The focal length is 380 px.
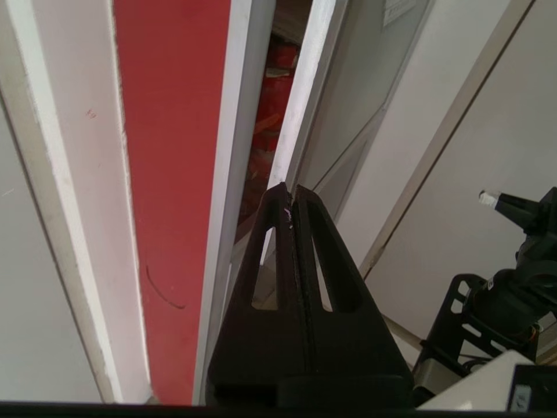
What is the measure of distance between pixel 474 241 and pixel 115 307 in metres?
0.969

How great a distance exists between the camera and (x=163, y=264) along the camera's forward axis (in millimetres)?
651

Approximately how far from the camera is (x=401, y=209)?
3.829 ft

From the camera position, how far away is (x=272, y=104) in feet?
1.935

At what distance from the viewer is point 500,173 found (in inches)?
38.40

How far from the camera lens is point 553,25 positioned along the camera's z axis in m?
0.776

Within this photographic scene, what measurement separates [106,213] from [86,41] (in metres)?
0.263

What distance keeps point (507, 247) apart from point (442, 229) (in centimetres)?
17.0

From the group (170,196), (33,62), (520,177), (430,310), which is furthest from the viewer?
(430,310)

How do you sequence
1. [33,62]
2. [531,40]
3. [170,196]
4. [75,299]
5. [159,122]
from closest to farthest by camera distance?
[33,62], [159,122], [170,196], [75,299], [531,40]

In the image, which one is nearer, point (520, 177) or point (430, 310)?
point (520, 177)

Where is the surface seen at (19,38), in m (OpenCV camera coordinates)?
(-0.265, -0.175, 0.370)

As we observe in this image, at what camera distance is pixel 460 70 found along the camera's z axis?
34.94 inches

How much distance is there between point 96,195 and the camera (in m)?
0.541

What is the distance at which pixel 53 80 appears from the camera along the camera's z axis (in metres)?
0.403

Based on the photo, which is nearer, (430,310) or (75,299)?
(75,299)

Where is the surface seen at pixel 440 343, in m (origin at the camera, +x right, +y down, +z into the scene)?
(0.253, 0.212, 0.606)

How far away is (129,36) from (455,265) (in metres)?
1.117

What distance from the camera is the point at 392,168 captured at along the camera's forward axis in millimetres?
1103

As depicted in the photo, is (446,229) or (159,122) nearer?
(159,122)

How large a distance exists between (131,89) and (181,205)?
0.542 feet

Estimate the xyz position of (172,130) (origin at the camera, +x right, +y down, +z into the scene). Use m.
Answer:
(-0.130, -0.095, 0.453)

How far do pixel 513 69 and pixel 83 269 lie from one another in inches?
37.61
